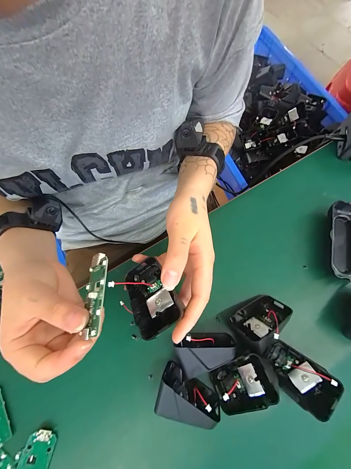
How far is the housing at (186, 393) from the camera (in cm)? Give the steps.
Endpoints: (157, 393), (220, 409)
Physical size ≈ 7.3 cm
Apparent size = √((220 - 157)² + (409 - 393)²) = 65 px
Focal length ≈ 200 px
Distance from the camera = focal length · physical size / apparent size = 200 · 7.3 / 65 = 22.5 cm
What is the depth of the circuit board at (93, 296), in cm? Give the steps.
Endpoints: (99, 253), (89, 339)
Physical size ≈ 6.9 cm
Apparent size = √((99 - 89)² + (339 - 253)²) = 87 px
Distance from the camera = focal length · physical size / apparent size = 200 · 6.9 / 87 = 15.9 cm
